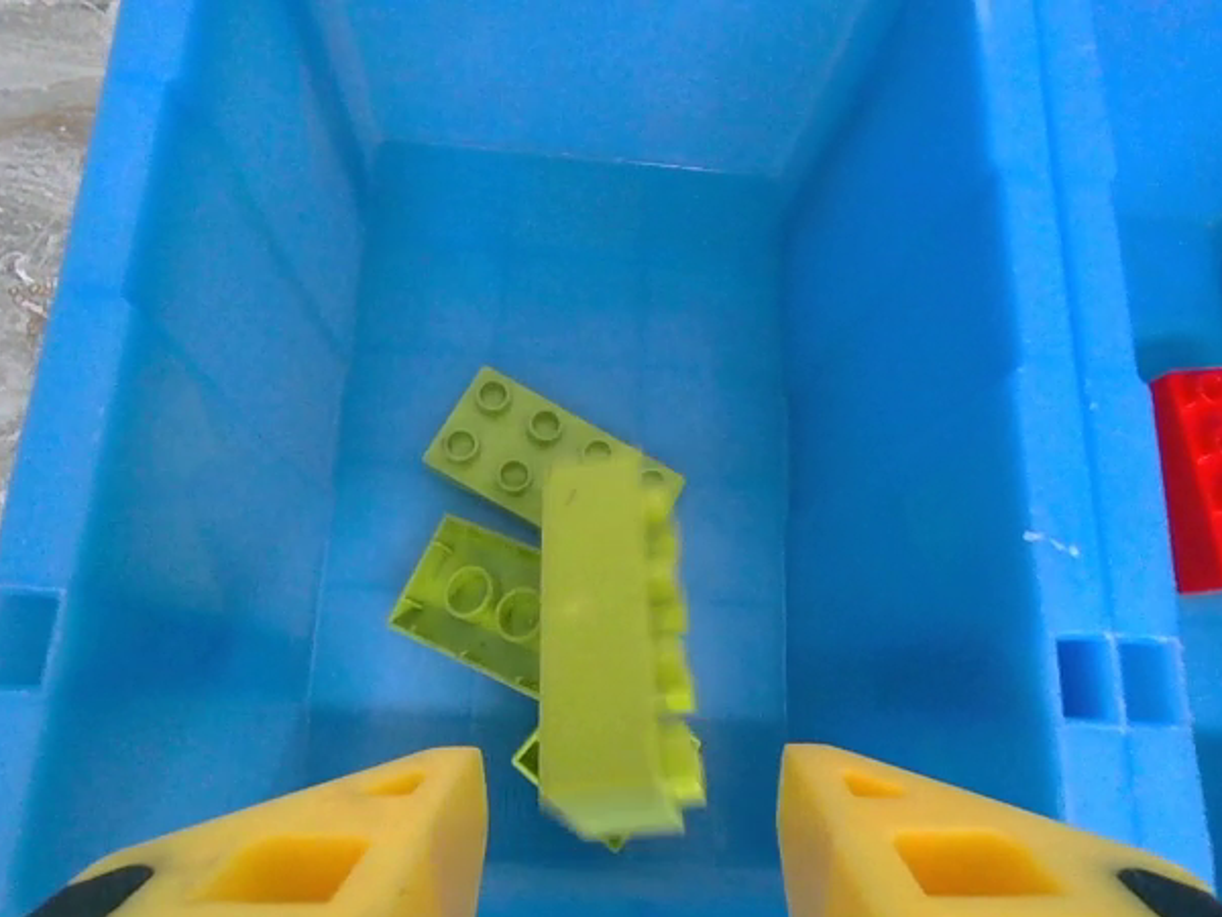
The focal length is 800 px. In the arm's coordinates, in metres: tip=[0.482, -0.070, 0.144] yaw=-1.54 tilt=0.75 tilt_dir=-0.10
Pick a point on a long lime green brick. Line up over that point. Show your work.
Long lime green brick: pixel (609, 632)
Where the gripper would land: (574, 762)
Error right in the picture ≈ 0.004 m
Error up in the picture ≈ 0.027 m
Picture right, in the arm's axes = (cos(yaw), sin(yaw)) = (cos(-1.54), sin(-1.54)) = (0.031, -1.000)
Picture up, in the arm's axes = (-sin(yaw), cos(yaw)) = (1.000, 0.031)
Move = error right × picture right + error up × picture up = 0.004 × (0.031, -1.000) + 0.027 × (1.000, 0.031) = (0.027, -0.003) m
New position = tip + move = (0.482, -0.070) + (0.027, -0.003) = (0.509, -0.073) m
Length of the move = √(0.027² + (-0.003)²) = 0.027 m
Lined up before moving (within 0.02 m)? 0.027 ≥ 0.02, so no
